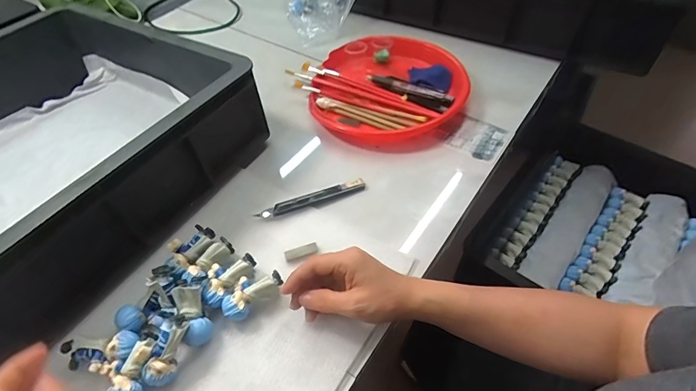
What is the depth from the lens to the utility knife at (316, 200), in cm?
47.0
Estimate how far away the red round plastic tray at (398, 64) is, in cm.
60.0
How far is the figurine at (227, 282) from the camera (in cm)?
39.1
